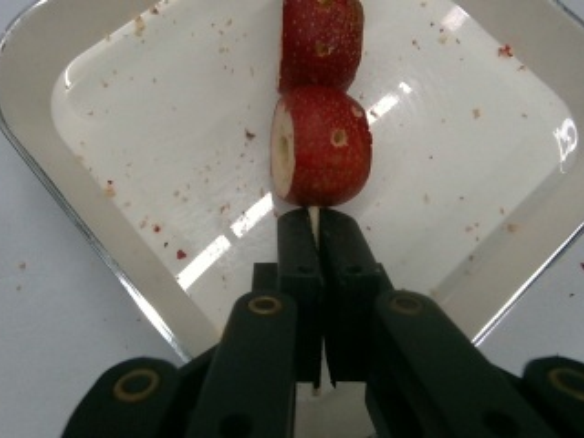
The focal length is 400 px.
The spot at [291, 208] sits 11.3 cm from the camera.
The camera sees the spot at [4, 338] at a depth of 10.6 cm.
Seen from the camera, of the spot at [303, 216] and the spot at [563, 260] the further one is the spot at [563, 260].
